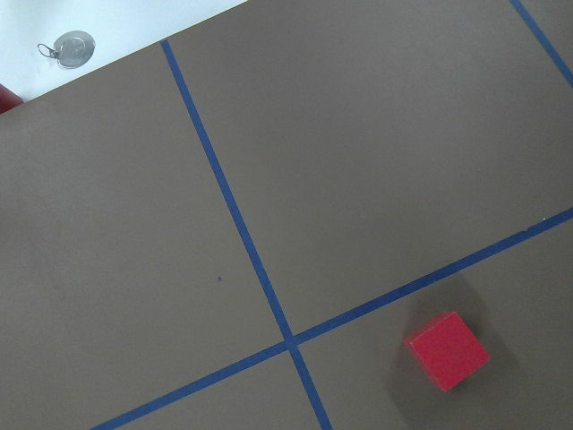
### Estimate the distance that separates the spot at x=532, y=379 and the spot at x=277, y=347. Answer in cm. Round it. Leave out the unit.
25

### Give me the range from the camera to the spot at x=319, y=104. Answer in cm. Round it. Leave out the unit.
49

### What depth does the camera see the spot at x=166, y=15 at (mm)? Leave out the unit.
646

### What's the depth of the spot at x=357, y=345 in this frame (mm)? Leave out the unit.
424

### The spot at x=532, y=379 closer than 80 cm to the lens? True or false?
true

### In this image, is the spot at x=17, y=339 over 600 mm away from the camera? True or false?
false

